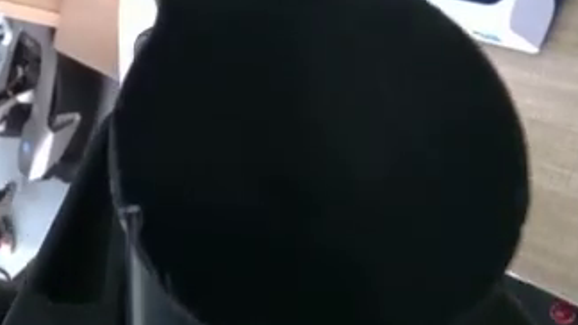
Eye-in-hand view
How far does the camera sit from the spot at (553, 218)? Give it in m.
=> Roughly 0.372 metres
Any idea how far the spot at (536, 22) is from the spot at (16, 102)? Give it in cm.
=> Roughly 209.6 centimetres
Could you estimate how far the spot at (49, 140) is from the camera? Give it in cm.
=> Roughly 196.9 centimetres
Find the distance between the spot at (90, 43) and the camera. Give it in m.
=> Roughly 0.776 metres
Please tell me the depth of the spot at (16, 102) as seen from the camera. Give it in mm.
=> Roughly 2085 millimetres
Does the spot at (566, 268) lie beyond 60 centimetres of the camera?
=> No
